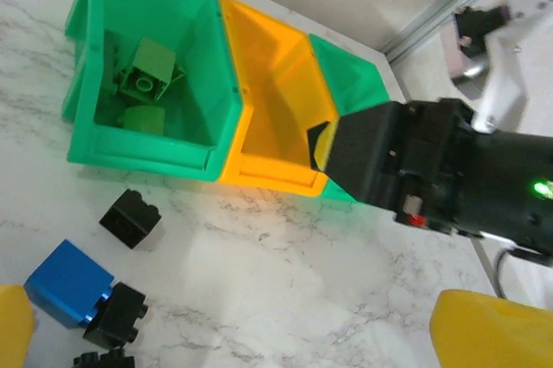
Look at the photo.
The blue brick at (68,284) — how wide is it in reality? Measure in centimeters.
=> Approx. 4.0 cm.
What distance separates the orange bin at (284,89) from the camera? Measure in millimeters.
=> Approx. 451 mm.
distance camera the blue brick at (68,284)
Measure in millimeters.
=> Approx. 228 mm.
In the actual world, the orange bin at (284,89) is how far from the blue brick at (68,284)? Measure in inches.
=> Approx. 12.5 in.
